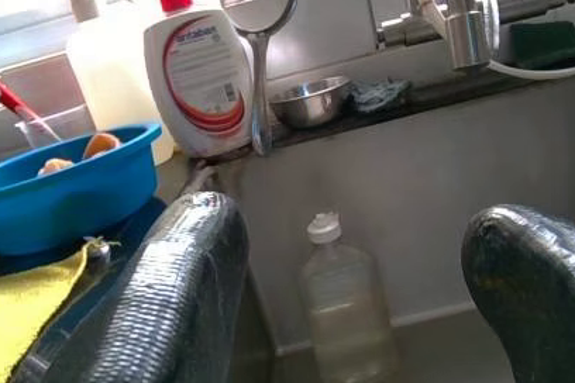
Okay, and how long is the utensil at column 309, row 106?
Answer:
I make the utensil at column 309, row 106 about 7.3 cm.
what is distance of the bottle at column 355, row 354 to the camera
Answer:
Its depth is about 53.0 cm.
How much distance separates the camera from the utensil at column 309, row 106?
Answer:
The utensil at column 309, row 106 sits about 53.1 cm away.
